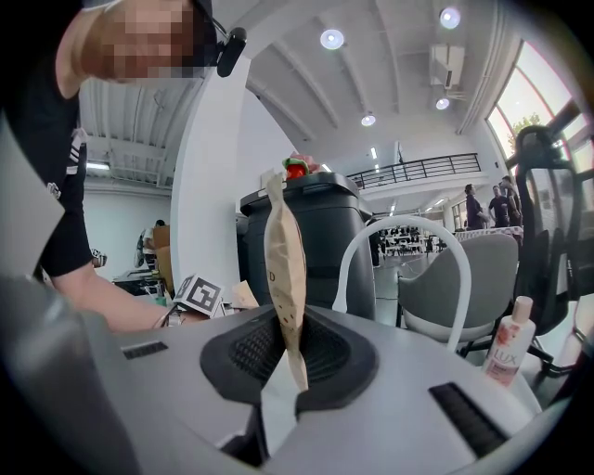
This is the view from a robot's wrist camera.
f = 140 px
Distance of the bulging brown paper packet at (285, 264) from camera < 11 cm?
Yes
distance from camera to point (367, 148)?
479.0 cm
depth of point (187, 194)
42.5 cm
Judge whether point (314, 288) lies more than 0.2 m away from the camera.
Yes
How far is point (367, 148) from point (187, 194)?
637.6 cm
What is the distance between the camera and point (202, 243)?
46.2 cm
